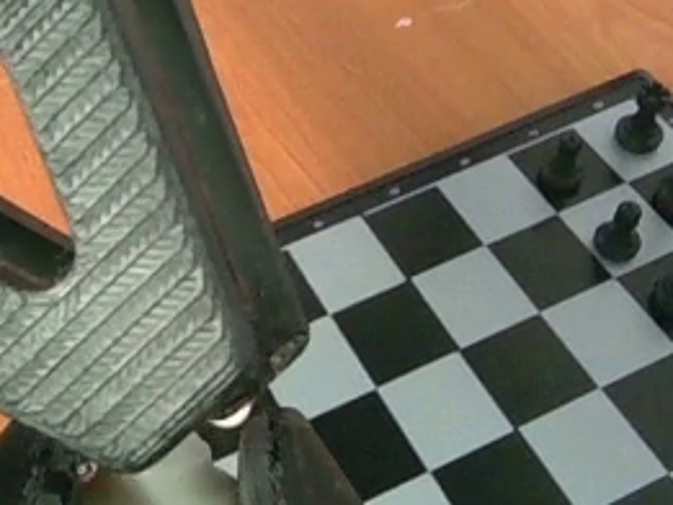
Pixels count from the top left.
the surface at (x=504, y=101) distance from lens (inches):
18
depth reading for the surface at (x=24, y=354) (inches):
3
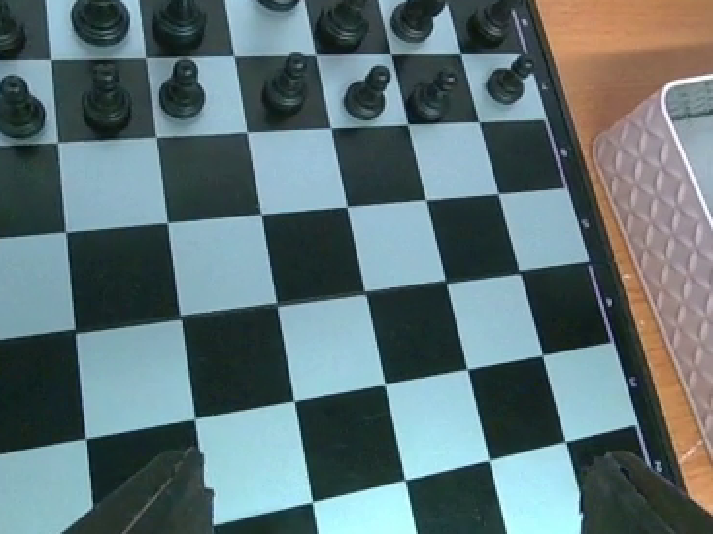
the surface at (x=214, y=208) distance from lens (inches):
10
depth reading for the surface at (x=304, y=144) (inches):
11
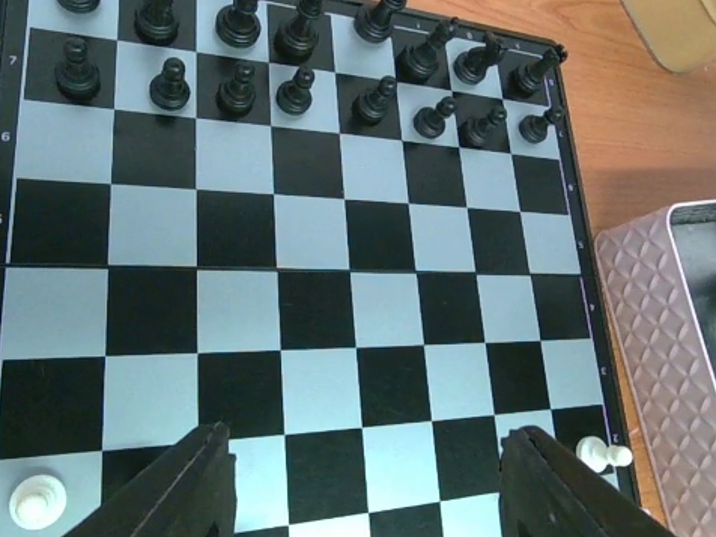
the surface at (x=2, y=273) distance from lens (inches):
8
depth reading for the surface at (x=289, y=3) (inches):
11
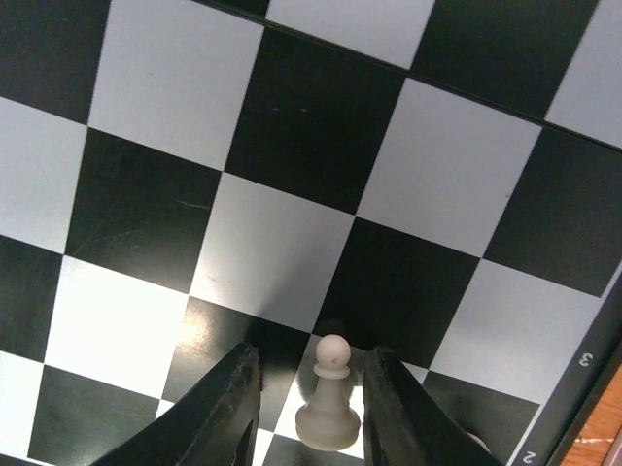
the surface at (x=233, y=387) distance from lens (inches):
3
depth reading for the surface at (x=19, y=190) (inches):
3
